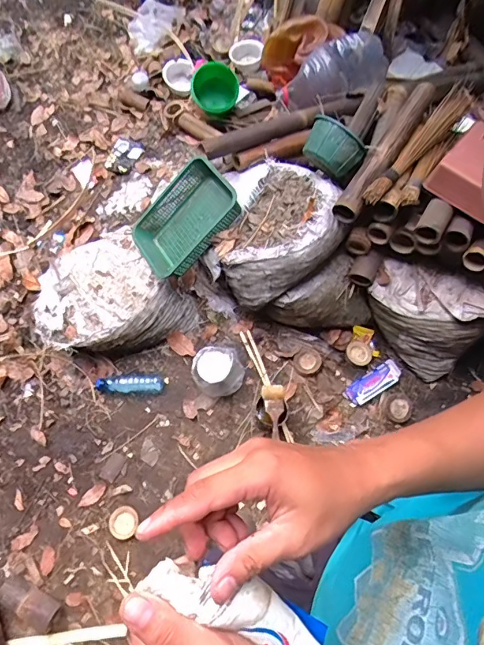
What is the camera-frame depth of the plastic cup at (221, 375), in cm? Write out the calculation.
Edge pixels: (191, 372), (245, 372)
Real size across the line of sight ≈ 17.6 cm
Size in the image = 245 - 191 = 54 px
Focal length ≈ 460 px
Distance from the camera = focal length × real size / size in the image = 460 × 17.6 / 54 = 149.9 cm
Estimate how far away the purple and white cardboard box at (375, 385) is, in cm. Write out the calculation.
Edge pixels: (347, 399), (398, 366)
Real size across the line of sight ≈ 20.4 cm
Size in the image = √((398 - 347)² + (399 - 366)²) = 61 px
Distance from the camera = focal length × real size / size in the image = 460 × 20.4 / 61 = 153.8 cm
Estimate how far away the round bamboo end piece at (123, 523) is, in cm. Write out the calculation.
Edge pixels: (123, 505), (123, 541)
Real size across the line of sight ≈ 10.5 cm
Size in the image = 541 - 505 = 36 px
Distance from the camera = focal length × real size / size in the image = 460 × 10.5 / 36 = 134.2 cm
